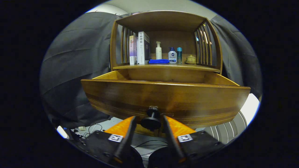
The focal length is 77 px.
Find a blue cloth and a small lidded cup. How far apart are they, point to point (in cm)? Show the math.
Blue cloth: pixel (159, 61), depth ≈ 47.0 cm
Small lidded cup: pixel (191, 59), depth ≈ 46.3 cm
Offset across the image ≈ 24.0 cm
Depth offset = 47.0 - 46.3 = 0.7 cm
Total distance = sqrt(offset across the image^2 + depth offset^2) = sqrt(24.0^2 + 0.7^2) = 24.0 cm
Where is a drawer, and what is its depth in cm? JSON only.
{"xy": [163, 100], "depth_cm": 14.1}
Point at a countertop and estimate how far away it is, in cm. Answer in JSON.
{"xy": [140, 67], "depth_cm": 32.1}
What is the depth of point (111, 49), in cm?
31.9
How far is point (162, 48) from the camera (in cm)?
56.8
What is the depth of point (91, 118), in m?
0.767
